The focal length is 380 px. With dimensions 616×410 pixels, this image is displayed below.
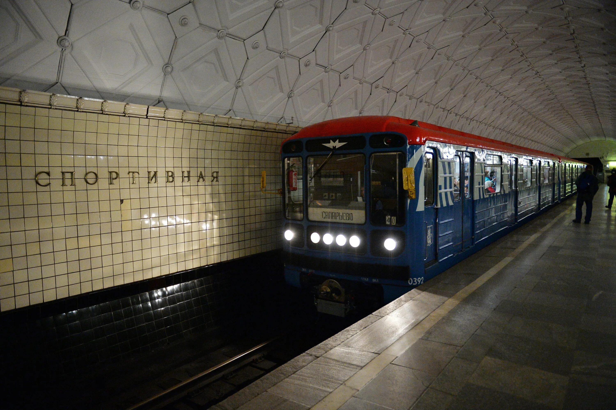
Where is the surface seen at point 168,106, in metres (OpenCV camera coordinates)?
(-2.28, -1.62, 6.25)

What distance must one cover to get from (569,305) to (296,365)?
3.56 metres

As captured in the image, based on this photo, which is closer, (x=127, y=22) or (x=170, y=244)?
(x=127, y=22)

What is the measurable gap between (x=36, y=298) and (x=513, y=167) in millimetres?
10143

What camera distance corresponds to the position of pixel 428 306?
472 cm

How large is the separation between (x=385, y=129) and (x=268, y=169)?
360 cm

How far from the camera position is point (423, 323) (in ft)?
13.9

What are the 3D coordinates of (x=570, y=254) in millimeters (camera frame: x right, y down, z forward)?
(5180, 976, 7523)

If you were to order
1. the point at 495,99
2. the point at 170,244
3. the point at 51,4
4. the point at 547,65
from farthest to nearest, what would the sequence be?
the point at 495,99
the point at 547,65
the point at 170,244
the point at 51,4

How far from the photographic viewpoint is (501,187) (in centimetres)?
874

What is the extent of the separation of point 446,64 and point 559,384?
11.8 meters

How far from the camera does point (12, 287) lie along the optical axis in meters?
4.38

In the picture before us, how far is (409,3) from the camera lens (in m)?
8.77

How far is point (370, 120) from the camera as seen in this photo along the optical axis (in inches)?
203

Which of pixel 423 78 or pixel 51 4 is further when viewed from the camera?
pixel 423 78

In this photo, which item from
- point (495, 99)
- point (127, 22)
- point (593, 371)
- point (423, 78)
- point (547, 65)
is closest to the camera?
point (593, 371)

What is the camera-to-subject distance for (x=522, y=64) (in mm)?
15125

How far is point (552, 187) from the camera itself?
1628 centimetres

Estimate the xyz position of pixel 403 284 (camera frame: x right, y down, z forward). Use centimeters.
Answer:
(125, 104, 502)

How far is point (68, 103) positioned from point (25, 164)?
875 mm

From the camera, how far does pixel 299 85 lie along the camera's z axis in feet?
28.6

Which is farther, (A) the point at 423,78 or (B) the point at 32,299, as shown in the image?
(A) the point at 423,78

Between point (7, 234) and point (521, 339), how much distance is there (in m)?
5.64
